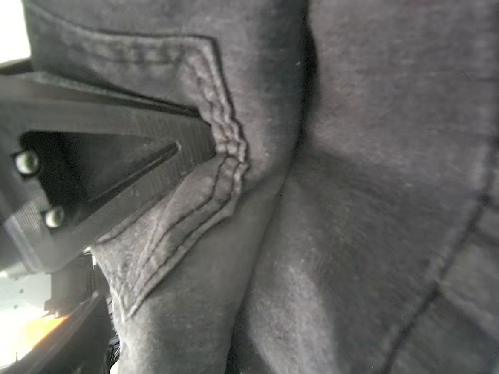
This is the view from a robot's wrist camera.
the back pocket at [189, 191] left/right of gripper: left
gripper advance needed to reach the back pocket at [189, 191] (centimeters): 2.6
